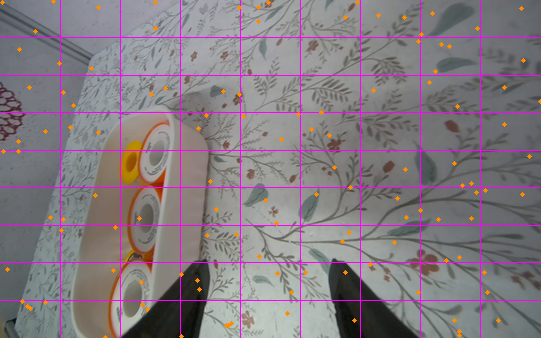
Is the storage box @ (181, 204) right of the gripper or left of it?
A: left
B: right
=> A
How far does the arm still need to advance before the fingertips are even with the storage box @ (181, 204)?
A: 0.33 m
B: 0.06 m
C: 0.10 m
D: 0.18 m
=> C
